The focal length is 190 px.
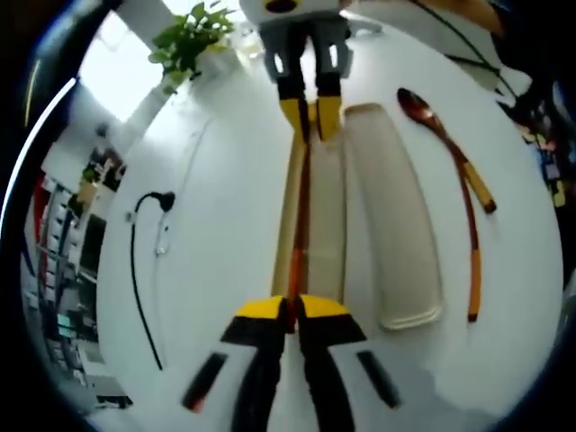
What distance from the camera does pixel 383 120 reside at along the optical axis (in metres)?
0.18

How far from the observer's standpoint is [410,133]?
0.547 ft

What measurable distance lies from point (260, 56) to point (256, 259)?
25.95 inches

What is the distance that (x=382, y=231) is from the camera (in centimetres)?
14.2

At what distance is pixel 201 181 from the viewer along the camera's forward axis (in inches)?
10.29

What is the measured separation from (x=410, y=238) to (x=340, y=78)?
150 mm

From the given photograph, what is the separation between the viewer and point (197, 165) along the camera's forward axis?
0.29 m

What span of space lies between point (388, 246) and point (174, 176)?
1.208ft

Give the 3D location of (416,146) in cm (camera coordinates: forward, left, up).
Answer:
(15.9, -12.9, 7.1)

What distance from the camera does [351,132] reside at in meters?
0.19

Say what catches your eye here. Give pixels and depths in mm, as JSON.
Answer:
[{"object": "chopstick", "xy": [303, 207], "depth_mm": 171}]

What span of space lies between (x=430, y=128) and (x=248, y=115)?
27.9 cm

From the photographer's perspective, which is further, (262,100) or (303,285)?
(262,100)

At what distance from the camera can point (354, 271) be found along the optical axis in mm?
139

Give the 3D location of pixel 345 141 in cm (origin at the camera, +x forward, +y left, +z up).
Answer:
(19.0, -5.6, 7.8)

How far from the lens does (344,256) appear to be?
14.7 cm

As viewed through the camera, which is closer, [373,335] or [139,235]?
[373,335]

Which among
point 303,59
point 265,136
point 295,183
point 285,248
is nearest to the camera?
point 285,248
